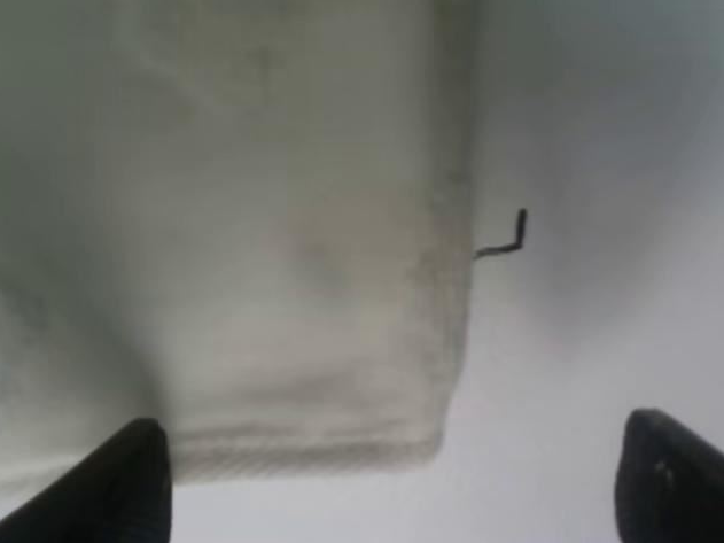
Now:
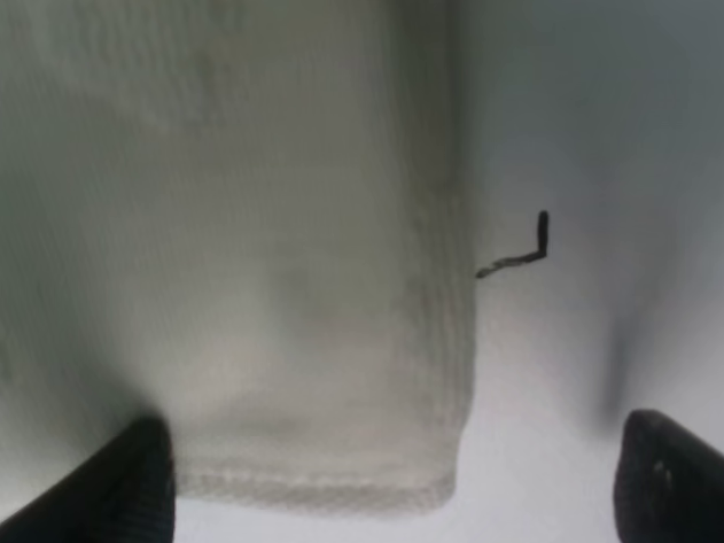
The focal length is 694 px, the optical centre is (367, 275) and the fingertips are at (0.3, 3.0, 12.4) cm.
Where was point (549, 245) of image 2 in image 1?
[525, 238]
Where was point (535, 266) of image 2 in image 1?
[512, 256]
